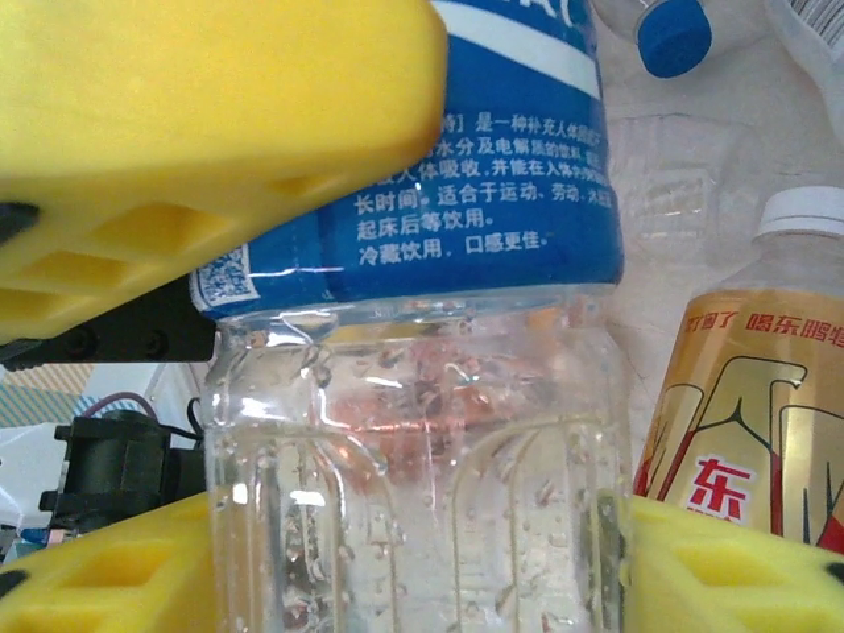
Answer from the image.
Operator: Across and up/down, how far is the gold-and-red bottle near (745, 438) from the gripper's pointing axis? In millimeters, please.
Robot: You'd move 96 mm to the right and 26 mm down.
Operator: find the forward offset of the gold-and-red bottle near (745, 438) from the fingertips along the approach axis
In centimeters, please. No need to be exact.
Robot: Roughly 5 cm ahead of the tips.
